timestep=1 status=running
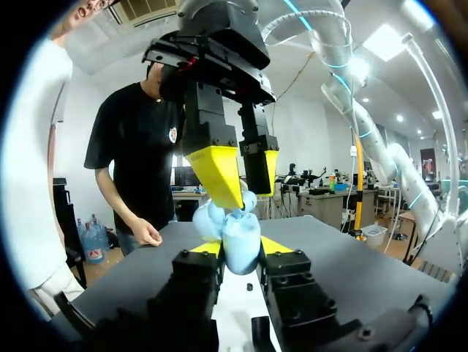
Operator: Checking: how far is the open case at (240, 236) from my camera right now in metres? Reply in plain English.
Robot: 0.090 m.
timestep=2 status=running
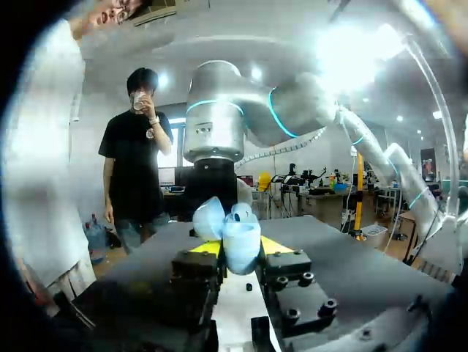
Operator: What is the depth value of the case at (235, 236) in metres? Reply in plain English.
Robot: Close to 0.093 m.
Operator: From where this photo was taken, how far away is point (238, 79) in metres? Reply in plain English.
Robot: I'd estimate 0.220 m.
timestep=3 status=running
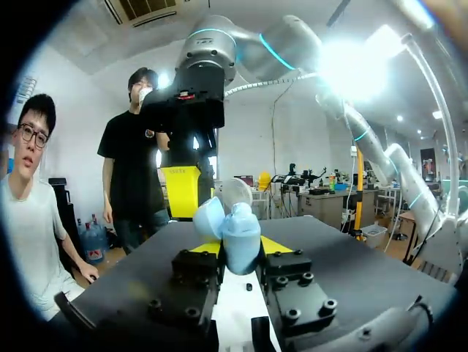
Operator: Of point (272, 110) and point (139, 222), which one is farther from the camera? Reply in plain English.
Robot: Farther: point (272, 110)
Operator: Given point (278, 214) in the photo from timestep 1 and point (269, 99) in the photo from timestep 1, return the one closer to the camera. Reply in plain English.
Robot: It looks like point (269, 99) in the photo from timestep 1 is nearer.
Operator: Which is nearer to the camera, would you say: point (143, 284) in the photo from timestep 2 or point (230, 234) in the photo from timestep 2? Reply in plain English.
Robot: That would be point (230, 234) in the photo from timestep 2.
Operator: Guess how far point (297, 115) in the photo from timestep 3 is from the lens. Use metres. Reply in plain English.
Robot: About 2.743 m.
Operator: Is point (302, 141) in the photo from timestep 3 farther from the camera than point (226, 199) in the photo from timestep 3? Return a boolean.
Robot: true
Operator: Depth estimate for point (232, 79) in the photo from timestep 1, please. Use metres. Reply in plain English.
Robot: 0.097 m, roughly.
